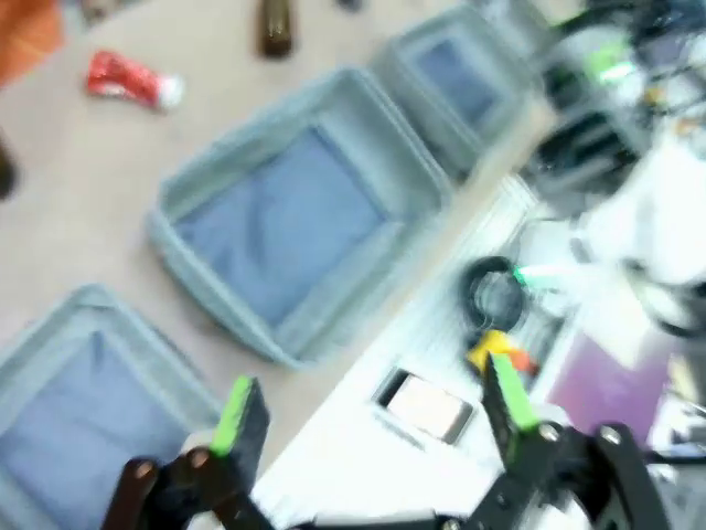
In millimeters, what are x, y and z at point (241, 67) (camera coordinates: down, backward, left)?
(-275, -481, 153)

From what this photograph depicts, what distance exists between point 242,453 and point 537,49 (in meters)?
1.871

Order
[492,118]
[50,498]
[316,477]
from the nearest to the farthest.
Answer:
[50,498]
[316,477]
[492,118]

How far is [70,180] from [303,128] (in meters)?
0.289

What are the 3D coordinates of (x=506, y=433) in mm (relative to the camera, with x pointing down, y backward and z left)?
(47, -105, -45)

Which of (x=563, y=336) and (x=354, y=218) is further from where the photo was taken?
(x=563, y=336)

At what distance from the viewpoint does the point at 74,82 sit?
382mm

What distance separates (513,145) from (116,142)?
64.6 cm

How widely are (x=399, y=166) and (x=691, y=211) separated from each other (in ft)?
1.565

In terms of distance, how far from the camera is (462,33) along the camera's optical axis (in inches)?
25.45

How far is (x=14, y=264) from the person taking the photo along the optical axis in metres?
0.323

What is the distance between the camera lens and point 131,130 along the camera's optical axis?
0.408 m

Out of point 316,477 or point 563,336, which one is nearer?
point 316,477

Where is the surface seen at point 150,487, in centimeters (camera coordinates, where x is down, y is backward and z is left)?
(5.4, -8.0, 5.0)

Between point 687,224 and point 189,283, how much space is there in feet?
2.278

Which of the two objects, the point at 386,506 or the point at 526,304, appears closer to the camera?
the point at 386,506

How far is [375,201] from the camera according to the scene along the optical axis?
0.516 m

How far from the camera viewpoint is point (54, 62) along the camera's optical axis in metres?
0.372

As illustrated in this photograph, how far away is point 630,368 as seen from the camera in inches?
30.23

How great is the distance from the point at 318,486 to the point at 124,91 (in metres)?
0.606

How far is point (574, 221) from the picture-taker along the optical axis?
0.692m

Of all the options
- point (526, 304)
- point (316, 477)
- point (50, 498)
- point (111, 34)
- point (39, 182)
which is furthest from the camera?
point (526, 304)

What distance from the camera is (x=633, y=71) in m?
1.228
